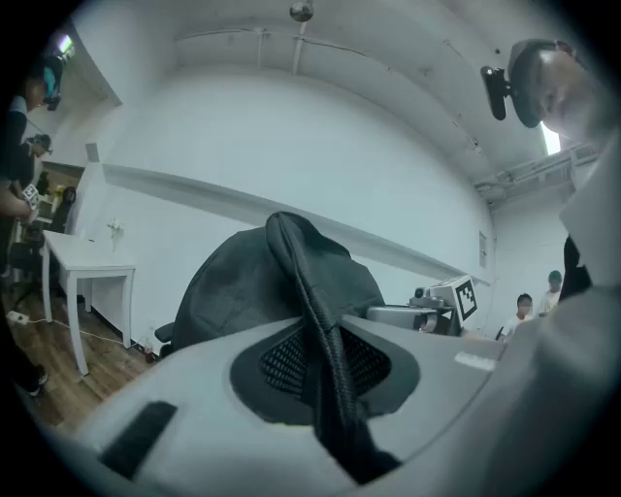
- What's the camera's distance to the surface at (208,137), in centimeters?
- 80.2 cm
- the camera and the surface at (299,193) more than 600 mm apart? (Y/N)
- Y
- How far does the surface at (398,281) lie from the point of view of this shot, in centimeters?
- 127.4 cm
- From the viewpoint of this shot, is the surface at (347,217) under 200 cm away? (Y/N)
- Y
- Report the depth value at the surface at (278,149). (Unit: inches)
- 35.7 in
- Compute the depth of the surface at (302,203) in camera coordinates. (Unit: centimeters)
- 93.4 cm
